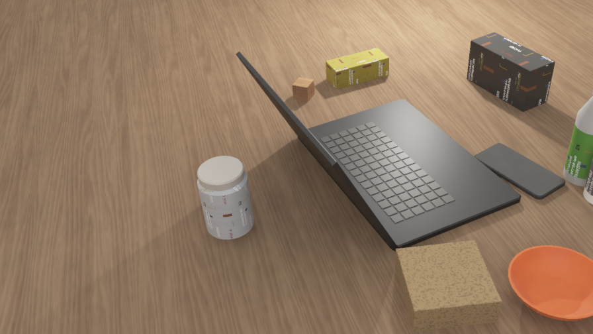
Measure the spot at pixel x=384, y=66 to the spot at pixel x=75, y=311, straight line.
a) 792mm
b) 1644mm
c) 184mm
d) 381mm
-> a
Depth reading at the phone at x=520, y=171?
a) 2704mm
b) 1032mm
c) 1670mm
-> b
The box at x=357, y=68 is less than 560mm from camera, true?
a) No
b) Yes
-> a
